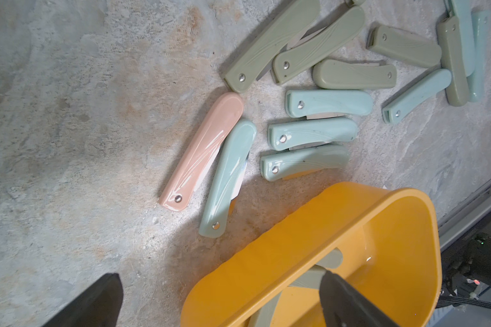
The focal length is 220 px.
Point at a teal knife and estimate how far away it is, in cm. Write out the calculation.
Pixel: (228, 177)
Endpoints: (210, 237), (245, 118)
Apparent size = √((245 - 210)² + (237 - 118)²) = 124 px
True size ≈ 9.5 cm
Depth = focal length · true size / apparent size = 220 · 9.5 / 124 = 16.9 cm
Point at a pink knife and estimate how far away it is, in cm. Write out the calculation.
Pixel: (202, 150)
Endpoints: (167, 208), (236, 94)
Apparent size = √((236 - 167)² + (208 - 94)²) = 133 px
True size ≈ 9.6 cm
Depth = focal length · true size / apparent size = 220 · 9.6 / 133 = 15.9 cm
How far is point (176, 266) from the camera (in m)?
0.183
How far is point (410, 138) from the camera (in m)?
0.254
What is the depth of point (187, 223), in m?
0.179
